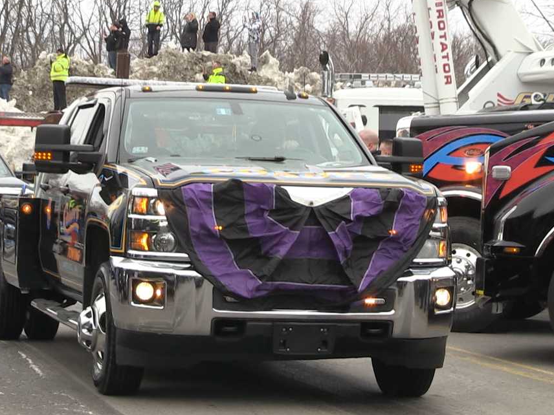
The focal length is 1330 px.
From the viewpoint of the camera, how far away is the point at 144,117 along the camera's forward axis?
9.12 metres

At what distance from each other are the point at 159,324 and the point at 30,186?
8.70 m

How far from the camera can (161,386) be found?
28.7ft

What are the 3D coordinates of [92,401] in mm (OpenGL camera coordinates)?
(-1123, -1186, -8108)

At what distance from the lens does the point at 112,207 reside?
26.7ft

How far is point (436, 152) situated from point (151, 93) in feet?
15.5

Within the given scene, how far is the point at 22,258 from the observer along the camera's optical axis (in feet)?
34.5

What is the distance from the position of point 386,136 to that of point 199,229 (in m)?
22.0

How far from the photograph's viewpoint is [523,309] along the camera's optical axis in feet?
39.7

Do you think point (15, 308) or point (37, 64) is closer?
point (15, 308)

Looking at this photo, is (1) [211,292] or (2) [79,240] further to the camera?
(2) [79,240]

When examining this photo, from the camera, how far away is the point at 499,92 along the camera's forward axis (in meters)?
19.7

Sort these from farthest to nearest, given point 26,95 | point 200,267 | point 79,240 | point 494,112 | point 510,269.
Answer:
point 26,95
point 494,112
point 510,269
point 79,240
point 200,267

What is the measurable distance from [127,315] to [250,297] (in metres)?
0.72

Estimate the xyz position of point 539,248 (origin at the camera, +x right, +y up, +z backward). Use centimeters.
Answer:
(206, -32, -1051)

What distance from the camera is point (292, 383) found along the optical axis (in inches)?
363

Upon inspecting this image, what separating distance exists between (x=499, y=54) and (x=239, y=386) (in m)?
12.6

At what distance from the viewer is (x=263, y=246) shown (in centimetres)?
769

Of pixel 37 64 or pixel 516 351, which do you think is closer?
pixel 516 351

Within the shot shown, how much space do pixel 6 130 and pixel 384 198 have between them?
28.5 m

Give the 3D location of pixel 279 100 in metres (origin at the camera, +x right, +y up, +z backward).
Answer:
(0.02, 0.76, -9.53)

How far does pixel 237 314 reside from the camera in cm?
760

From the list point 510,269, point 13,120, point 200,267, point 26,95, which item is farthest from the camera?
point 26,95
